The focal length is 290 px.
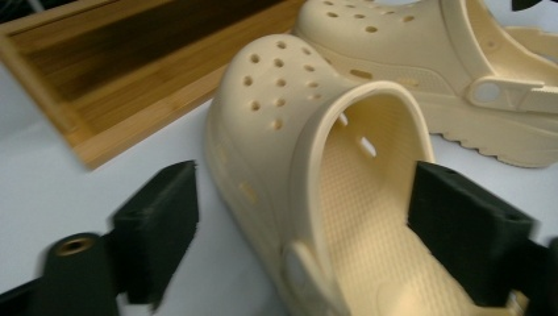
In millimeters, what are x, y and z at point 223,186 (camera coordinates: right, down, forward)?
(-35, 19, 185)

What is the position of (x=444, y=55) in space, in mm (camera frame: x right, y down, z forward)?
(122, -74, 207)

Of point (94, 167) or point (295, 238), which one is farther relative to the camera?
point (94, 167)

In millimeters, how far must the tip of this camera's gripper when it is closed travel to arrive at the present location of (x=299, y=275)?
43

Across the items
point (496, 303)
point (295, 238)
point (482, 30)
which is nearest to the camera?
point (496, 303)

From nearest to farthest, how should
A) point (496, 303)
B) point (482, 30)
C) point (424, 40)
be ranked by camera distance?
1. point (496, 303)
2. point (424, 40)
3. point (482, 30)

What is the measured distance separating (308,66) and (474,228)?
149 millimetres

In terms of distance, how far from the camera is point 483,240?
0.068 meters

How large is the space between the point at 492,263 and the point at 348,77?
19.3 cm

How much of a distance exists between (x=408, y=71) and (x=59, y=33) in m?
0.345

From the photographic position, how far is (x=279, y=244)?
0.464ft

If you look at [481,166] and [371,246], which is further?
[481,166]

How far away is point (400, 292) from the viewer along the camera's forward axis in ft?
0.548

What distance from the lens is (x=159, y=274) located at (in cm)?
7.1

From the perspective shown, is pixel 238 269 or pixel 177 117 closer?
pixel 238 269

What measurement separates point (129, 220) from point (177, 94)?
0.208 m

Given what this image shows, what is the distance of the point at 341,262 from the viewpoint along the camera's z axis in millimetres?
178

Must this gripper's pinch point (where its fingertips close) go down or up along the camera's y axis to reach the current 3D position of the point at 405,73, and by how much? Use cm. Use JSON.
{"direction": "up", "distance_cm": 7.2}

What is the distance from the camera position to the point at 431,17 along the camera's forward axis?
0.671ft

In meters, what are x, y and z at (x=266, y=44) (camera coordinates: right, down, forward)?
(-0.008, -0.080, 0.201)

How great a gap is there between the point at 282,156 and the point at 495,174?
19.7 cm

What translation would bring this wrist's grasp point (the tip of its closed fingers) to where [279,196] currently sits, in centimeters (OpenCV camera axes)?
(-1.0, 1.3, 2.8)

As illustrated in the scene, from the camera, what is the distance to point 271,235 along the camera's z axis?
14.7 centimetres

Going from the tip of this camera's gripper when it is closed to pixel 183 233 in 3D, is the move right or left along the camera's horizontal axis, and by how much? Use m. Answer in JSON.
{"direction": "left", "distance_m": 0.038}

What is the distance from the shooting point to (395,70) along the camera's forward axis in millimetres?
222

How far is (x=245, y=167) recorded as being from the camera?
0.162 meters

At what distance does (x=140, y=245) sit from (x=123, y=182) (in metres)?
0.163
